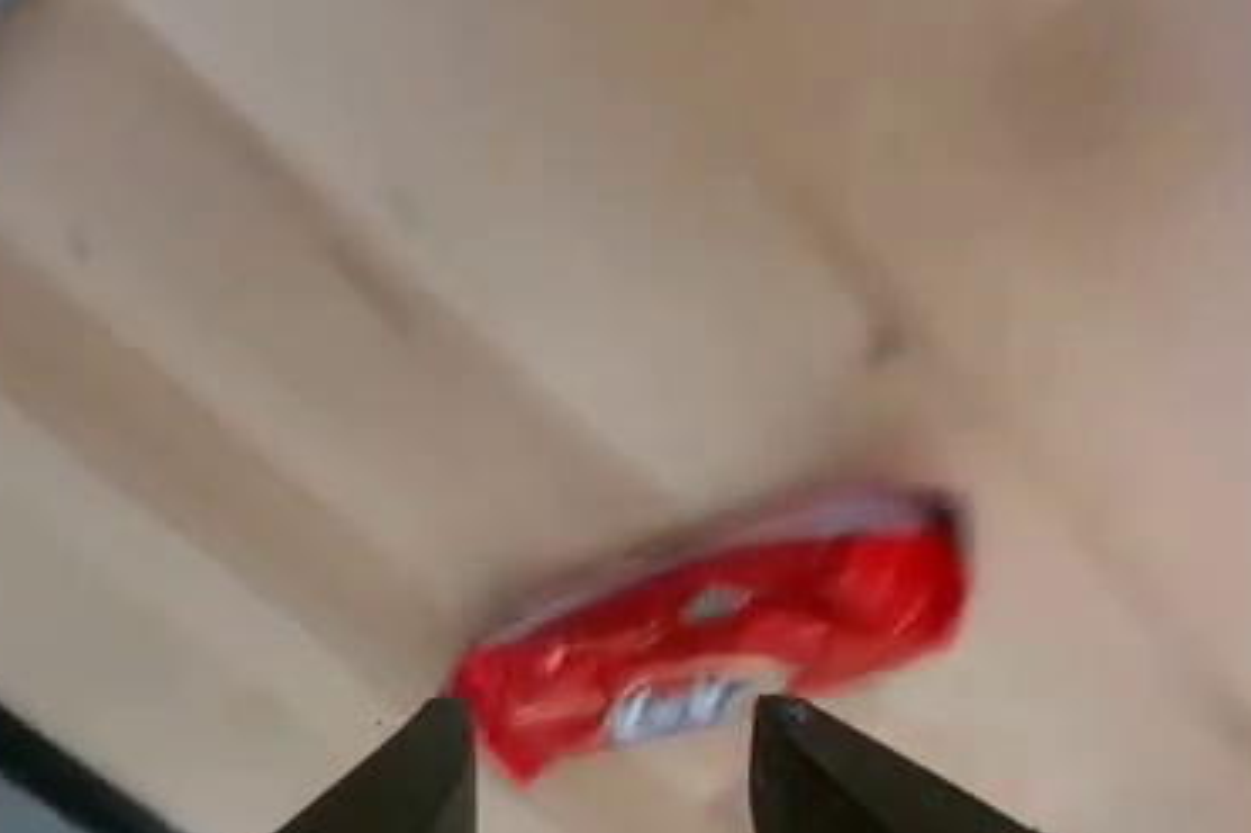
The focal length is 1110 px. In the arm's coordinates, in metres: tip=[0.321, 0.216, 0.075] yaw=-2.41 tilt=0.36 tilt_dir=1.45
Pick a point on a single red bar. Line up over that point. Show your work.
Single red bar: pixel (713, 632)
Going straight down, the gripper lands at: (740, 432)
Error right in the image ≈ 0.001 m
Error up in the image ≈ -0.025 m
Image right, in the arm's axes = (cos(yaw), sin(yaw)) = (cos(-2.41), sin(-2.41)) = (-0.744, -0.668)
Image up, in the arm's axes = (-sin(yaw), cos(yaw)) = (0.668, -0.744)
Move = error right · image right + error up · image up = 0.001 · (-0.744, -0.668) + (-0.025) · (0.668, -0.744) = (-0.017, 0.018) m
New position = tip + move = (0.321, 0.216) + (-0.017, 0.018) = (0.304, 0.234) m
Length of the move = √((-0.017)² + 0.018²) = 0.025 m
Lined up to begin with (within 0.02 m)? 0.025 ≥ 0.02, so no
